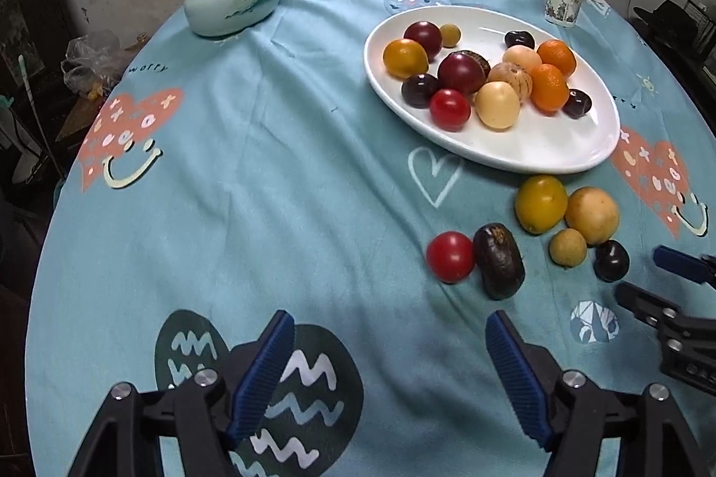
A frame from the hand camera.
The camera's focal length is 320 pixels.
- Is the red tomato at column 451, row 260 narrow enough to be grasped by fingers that can open only to 0.06m?
- Yes.
- Starting from the red tomato at column 451, row 260, which way in the image do you go to reach the white oval plate at column 558, row 145: up or down?
- Up.
- In this image, would the red tomato at column 451, row 260 be right or left of the large tan fruit at column 592, row 213?
- Left.
- In this wrist photo, which way must the white oval plate at column 558, row 145 be shifted sideways to sit at the horizontal centre?
- Left.
